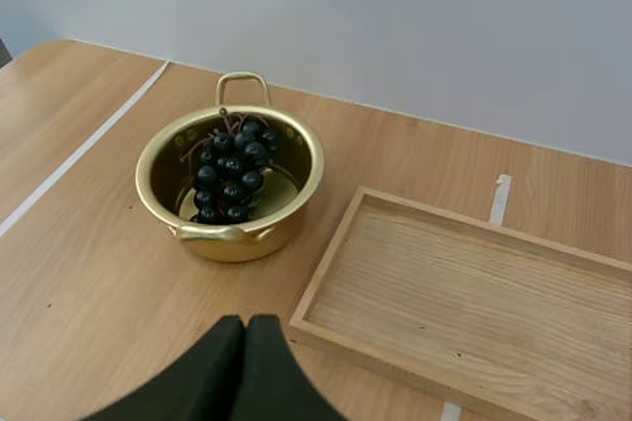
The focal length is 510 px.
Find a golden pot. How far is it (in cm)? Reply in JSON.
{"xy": [295, 175], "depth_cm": 50.1}
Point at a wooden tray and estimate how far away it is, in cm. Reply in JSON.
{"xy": [534, 333], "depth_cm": 39.5}
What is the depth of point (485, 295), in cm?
41.9
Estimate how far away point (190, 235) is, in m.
0.37
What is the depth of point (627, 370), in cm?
37.1
